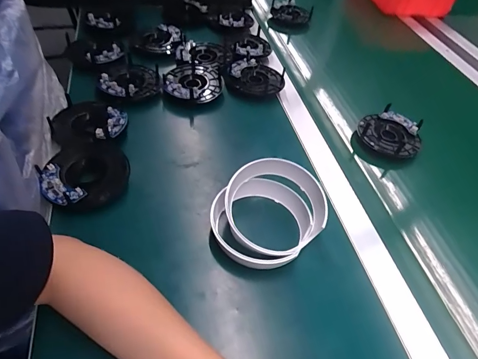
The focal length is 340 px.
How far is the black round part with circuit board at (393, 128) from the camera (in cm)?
55.4
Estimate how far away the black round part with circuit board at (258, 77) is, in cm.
62.3
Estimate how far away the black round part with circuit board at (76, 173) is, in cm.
42.8
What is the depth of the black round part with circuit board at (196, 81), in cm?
59.4
